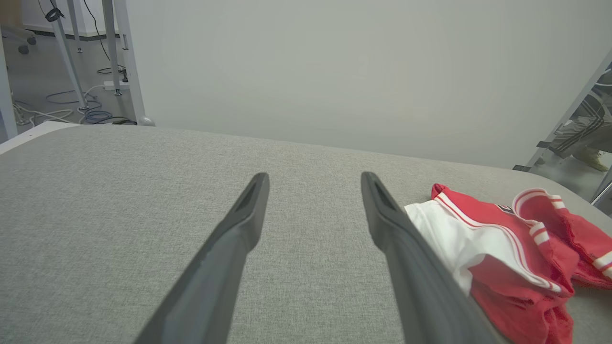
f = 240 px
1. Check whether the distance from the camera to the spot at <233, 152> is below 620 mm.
Yes.
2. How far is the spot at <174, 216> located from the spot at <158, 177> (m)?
0.074 m.
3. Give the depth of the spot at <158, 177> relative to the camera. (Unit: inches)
11.2 in.
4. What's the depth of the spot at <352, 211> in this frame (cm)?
28.6 cm.
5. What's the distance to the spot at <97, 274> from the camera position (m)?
0.180 m.
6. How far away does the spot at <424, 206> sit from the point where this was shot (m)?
0.286 m.
